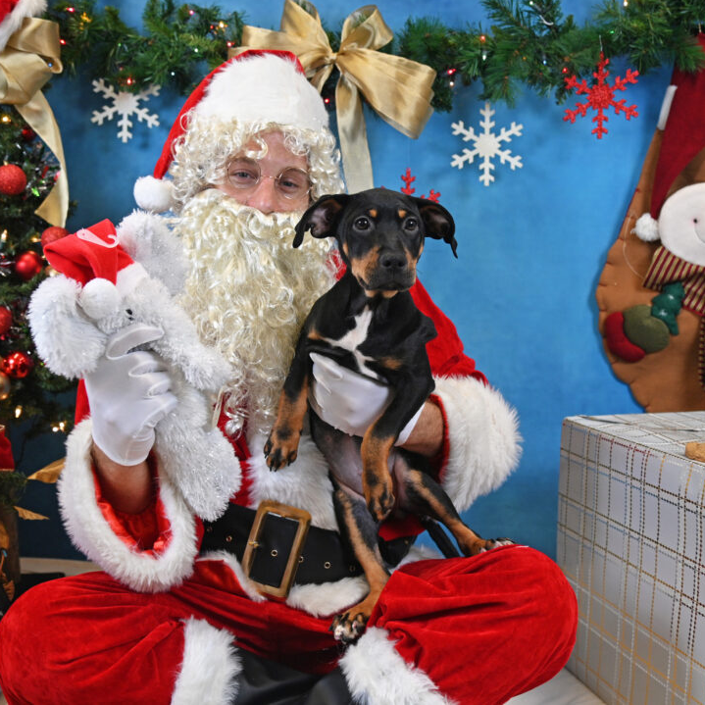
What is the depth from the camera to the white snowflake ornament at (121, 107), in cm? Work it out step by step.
Edges: (90, 118), (159, 118)
Physical size across the line of sight ~ 25.3 cm
Size in pixels = 159 - 90 = 69 px
Focal length ~ 670 px
Depth = focal length * physical size / size in pixels = 670 * 25.3 / 69 = 245.7 cm
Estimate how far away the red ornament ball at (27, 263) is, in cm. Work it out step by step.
Edges: (16, 273), (40, 256)
Physical size across the line of sight ~ 9.4 cm
Size in pixels = sqrt((40 - 16)**2 + (273 - 256)**2) = 29 px
Depth = focal length * physical size / size in pixels = 670 * 9.4 / 29 = 217.2 cm
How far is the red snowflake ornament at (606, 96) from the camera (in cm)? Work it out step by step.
Edges: (601, 52), (601, 139)
Physical size across the line of sight ~ 31.5 cm
Size in pixels = 139 - 52 = 87 px
Depth = focal length * physical size / size in pixels = 670 * 31.5 / 87 = 242.6 cm
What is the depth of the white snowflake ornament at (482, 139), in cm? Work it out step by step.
Edges: (487, 102), (487, 186)
Physical size across the line of sight ~ 31.2 cm
Size in pixels = 186 - 102 = 84 px
Depth = focal length * physical size / size in pixels = 670 * 31.2 / 84 = 248.9 cm
